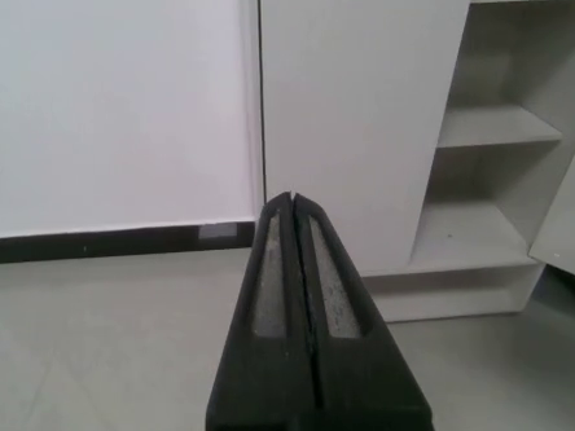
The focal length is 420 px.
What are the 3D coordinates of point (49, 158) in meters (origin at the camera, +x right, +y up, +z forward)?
(-0.421, 0.101, 0.713)

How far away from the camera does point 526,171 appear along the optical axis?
69.9 cm

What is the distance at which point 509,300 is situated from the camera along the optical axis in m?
0.79

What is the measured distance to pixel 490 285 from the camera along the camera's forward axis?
31.53 inches

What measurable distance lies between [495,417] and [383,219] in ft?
1.12

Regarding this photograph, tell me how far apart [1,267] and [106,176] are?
300mm

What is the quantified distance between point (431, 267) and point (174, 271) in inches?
18.44

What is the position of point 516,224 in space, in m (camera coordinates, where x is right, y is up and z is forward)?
(0.382, -0.016, 0.734)

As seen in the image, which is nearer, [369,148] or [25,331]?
[369,148]

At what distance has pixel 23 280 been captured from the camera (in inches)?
30.44

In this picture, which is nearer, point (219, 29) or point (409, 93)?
point (409, 93)

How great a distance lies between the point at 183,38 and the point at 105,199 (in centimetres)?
33.0

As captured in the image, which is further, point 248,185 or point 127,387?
point 248,185

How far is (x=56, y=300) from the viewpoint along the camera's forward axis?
2.435 ft

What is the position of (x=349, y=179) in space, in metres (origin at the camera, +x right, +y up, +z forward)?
(0.078, 0.047, 0.556)

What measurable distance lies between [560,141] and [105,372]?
2.508ft

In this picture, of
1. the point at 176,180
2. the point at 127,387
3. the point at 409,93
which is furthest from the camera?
the point at 176,180

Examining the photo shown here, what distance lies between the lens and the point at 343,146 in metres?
0.53

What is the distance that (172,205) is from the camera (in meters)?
0.80

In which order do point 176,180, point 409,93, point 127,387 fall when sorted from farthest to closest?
point 176,180 > point 127,387 > point 409,93

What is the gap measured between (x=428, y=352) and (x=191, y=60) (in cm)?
61.5

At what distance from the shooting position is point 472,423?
623 mm

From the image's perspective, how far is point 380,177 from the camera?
563 millimetres
